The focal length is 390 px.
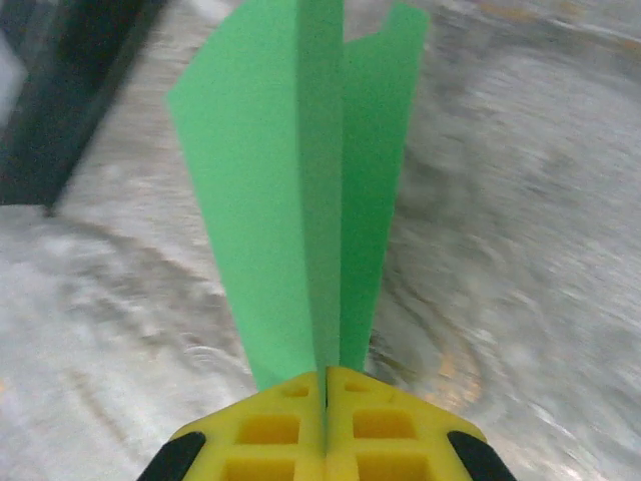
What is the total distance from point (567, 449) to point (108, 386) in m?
0.263

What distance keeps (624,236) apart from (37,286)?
0.355 metres

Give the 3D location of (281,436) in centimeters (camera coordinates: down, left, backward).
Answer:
(3.6, 0.7, -7.2)

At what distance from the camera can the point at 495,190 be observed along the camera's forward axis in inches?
5.50

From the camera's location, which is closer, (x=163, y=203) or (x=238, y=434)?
(x=238, y=434)

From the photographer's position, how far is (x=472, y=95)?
5.53 inches

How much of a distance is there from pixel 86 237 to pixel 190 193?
0.101 m

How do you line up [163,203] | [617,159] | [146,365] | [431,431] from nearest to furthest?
[431,431], [617,159], [163,203], [146,365]

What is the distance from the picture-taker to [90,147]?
0.245 meters

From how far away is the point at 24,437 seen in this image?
0.324 metres

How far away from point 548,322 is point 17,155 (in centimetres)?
27.8

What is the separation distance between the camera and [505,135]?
0.448 feet

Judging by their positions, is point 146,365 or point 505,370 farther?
point 146,365

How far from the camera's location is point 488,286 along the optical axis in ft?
0.473

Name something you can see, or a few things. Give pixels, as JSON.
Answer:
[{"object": "green paper", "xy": [290, 201]}]

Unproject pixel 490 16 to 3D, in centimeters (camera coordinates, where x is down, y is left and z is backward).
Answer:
(-7.8, -5.9, -13.5)

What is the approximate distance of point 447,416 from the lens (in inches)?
2.65

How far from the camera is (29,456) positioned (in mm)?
323
